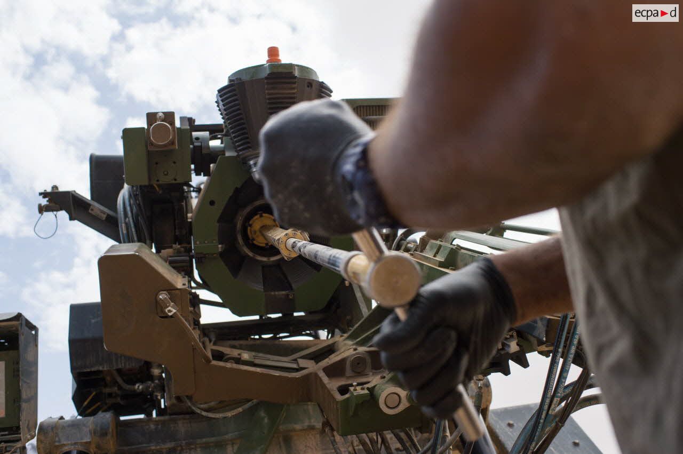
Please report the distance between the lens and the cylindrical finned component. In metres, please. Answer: 3.07
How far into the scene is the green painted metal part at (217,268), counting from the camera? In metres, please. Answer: 3.36
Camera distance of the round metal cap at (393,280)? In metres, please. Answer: 1.50
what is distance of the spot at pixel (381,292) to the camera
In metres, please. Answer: 1.49
